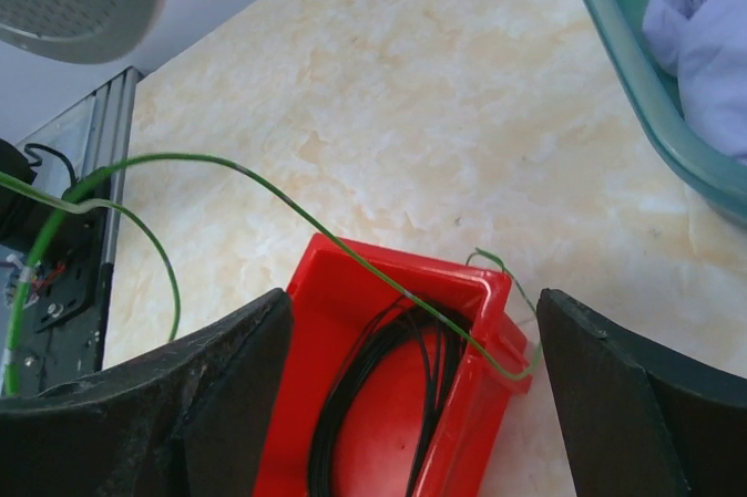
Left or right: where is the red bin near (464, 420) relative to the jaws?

right

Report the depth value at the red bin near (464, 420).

191 millimetres

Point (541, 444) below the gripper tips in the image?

yes

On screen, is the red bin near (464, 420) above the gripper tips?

no

